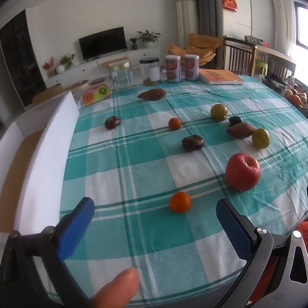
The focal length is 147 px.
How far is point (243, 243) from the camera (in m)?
0.063
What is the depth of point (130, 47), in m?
2.198
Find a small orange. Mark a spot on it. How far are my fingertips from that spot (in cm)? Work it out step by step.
Where the fingertips would meet: at (154, 195), depth ≈ 13.1 cm
Small orange: at (179, 201), depth ≈ 21.5 cm
Forward = object depth - fingertip depth = 21.5 - 13.1 = 8.4 cm
Right of the fingertips ≈ 3.9 cm
Down from the fingertips ≈ 3.4 cm
Total distance = √(forward² + right² + down²) = √(8.4² + 3.9² + 3.4²) = 9.9 cm
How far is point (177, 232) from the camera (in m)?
0.205
